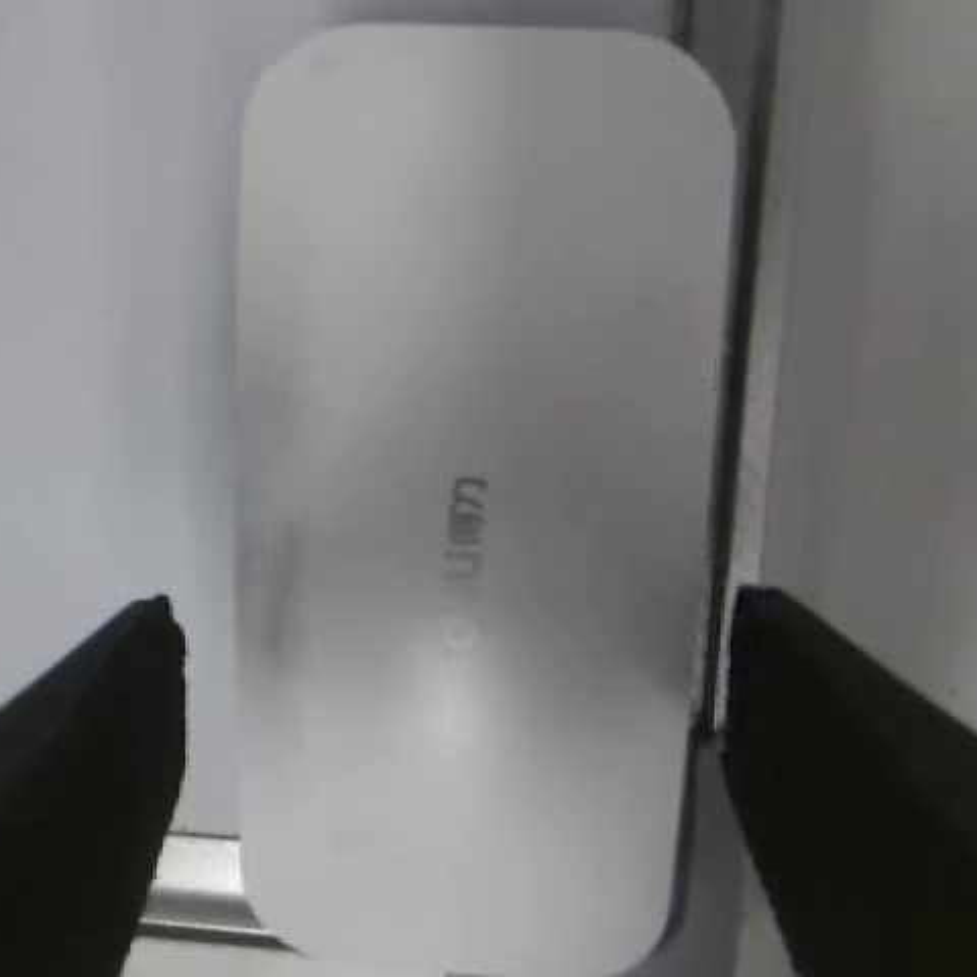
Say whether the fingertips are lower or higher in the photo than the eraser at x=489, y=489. Lower.
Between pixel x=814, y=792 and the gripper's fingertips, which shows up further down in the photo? Pixel x=814, y=792.
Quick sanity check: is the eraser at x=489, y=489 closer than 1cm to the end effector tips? No.
